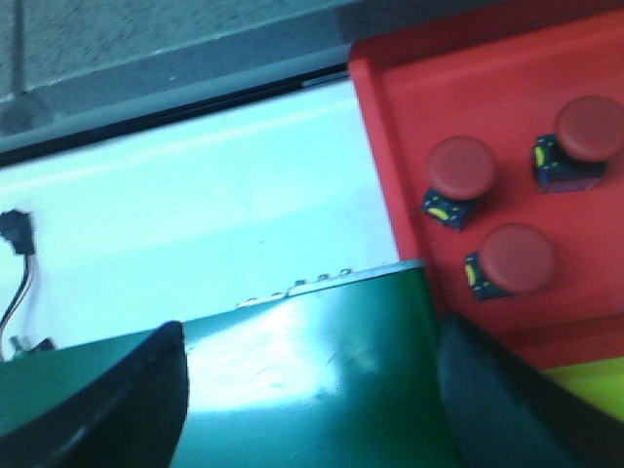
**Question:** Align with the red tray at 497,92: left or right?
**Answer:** Right

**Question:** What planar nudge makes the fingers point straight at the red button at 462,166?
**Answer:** 3.2 in right / 0.2 in up

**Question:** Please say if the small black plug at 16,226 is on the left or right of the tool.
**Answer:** Left

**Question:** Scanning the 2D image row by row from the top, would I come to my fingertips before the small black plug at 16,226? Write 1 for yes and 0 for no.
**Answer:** 0

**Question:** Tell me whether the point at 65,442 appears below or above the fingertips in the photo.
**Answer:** Below

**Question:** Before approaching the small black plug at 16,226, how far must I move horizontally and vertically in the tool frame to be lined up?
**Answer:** 9.5 in left / 2.7 in down

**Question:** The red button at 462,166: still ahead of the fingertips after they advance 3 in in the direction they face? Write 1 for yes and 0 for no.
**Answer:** 1

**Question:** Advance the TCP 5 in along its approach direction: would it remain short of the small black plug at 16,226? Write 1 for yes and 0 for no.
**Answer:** 1

